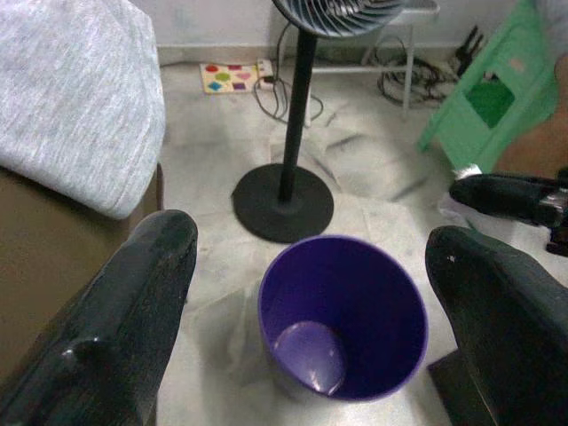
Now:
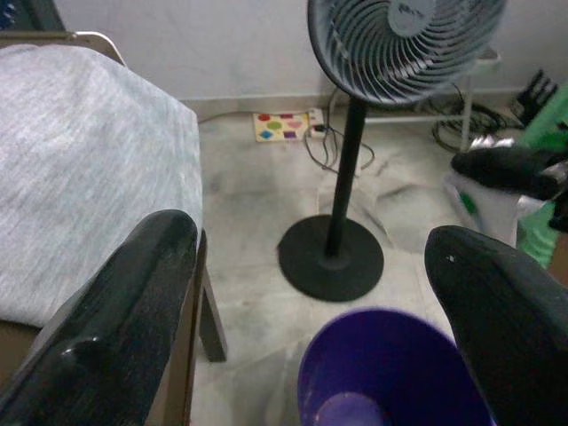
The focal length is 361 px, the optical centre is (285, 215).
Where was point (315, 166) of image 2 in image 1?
[266, 117]
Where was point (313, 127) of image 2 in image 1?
[263, 78]
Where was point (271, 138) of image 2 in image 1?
[220, 90]
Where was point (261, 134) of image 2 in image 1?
[209, 85]
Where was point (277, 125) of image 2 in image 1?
[225, 77]
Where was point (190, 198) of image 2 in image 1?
[151, 94]
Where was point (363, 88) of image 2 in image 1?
[311, 20]
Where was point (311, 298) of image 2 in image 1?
[266, 241]
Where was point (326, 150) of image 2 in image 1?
[276, 101]
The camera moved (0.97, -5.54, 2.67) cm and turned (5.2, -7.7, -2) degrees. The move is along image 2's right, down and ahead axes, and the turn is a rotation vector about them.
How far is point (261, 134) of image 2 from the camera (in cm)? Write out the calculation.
Match in image 1: (209, 85)
Lens distortion: small
Corrected for the turn = (209, 85) rotated by (-5.2, 7.7, 2) degrees = (264, 121)
Disparity in y = 121 − 134 = -13 px
Pixels from centre = 121 − 215 = -94 px
Depth = (focal length × move down − pixels from centre × move ahead) / disparity = (361 × (-5.54) − (-94) × 2.67) / (-13) = (-1999.94 − (-250.98)) / (-13) = -1748.96 / (-13) = 134.5 cm
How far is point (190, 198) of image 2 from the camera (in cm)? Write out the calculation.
Match in image 1: (151, 94)
Lens distortion: small
Corrected for the turn = (151, 94) rotated by (-5.2, 7.7, 2) degrees = (210, 130)
Disparity in y = 130 − 198 = -68 px
Pixels from centre = 130 − 215 = -85 px
Depth = (focal length × move down − pixels from centre × move ahead) / disparity = (361 × (-5.54) − (-85) × 2.67) / (-68) = (-1999.94 − (-226.95)) / (-68) = -1772.99 / (-68) = 26.1 cm
